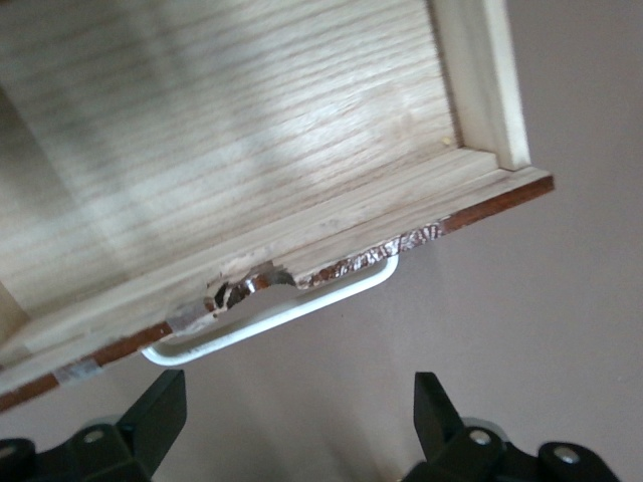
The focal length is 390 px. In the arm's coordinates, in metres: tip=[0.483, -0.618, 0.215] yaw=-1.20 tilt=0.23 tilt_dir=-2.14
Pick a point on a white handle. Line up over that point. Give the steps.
White handle: pixel (162, 353)
Where the gripper would land: (289, 313)
Gap right in the image ≈ -0.077 m
Gap up in the image ≈ -0.018 m
Image right, in the arm's axes = (cos(yaw), sin(yaw)) = (cos(-1.20), sin(-1.20)) = (0.362, -0.932)
Image up, in the arm's axes = (-sin(yaw), cos(yaw)) = (0.932, 0.362)
Move = gap right · image right + gap up · image up = -0.077 · (0.362, -0.932) + (-0.018) · (0.932, 0.362) = (-0.045, 0.065) m
Target = tip + move = (0.483, -0.618) + (-0.045, 0.065) = (0.438, -0.553) m
Distance to move = √((-0.045)² + 0.065²) = 0.079 m
Lined up already (within 0.02 m)? 0.079 ≥ 0.02, so no
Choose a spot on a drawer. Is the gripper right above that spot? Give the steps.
Drawer: pixel (204, 153)
Where the gripper would land: (289, 313)
Gap right in the image ≈ -0.045 m
Gap up in the image ≈ 0.096 m
Image right, in the arm's axes = (cos(yaw), sin(yaw)) = (cos(-1.20), sin(-1.20)) = (0.362, -0.932)
Image up, in the arm's axes = (-sin(yaw), cos(yaw)) = (0.932, 0.362)
Move = gap right · image right + gap up · image up = -0.045 · (0.362, -0.932) + 0.096 · (0.932, 0.362) = (0.073, 0.077) m
Target = tip + move = (0.483, -0.618) + (0.073, 0.077) = (0.556, -0.541) m
Distance to move = √(0.073² + 0.077²) = 0.106 m
Lined up (within 0.02 m)? 0.106 ≥ 0.02, so no
